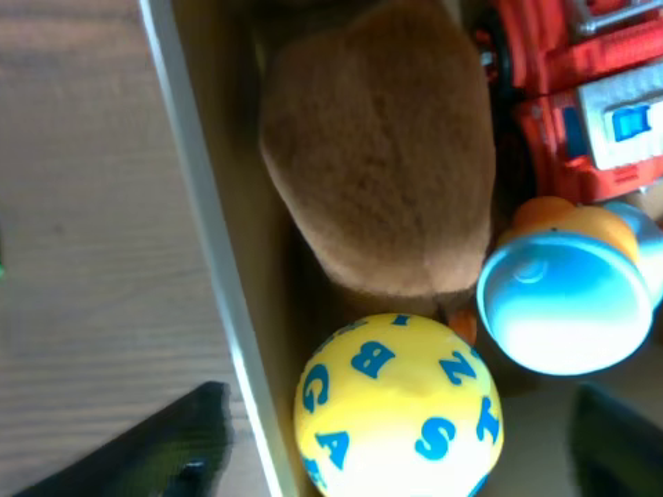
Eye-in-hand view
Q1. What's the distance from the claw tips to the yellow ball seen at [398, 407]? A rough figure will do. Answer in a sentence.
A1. The gap from the gripper tips to the yellow ball seen at [398, 407] is around 2 cm.

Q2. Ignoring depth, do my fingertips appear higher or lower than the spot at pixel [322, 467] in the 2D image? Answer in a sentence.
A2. The fingertips are higher in the 2D image.

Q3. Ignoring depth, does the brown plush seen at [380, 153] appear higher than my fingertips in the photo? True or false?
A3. True.

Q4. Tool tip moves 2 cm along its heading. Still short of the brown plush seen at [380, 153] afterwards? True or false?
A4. true

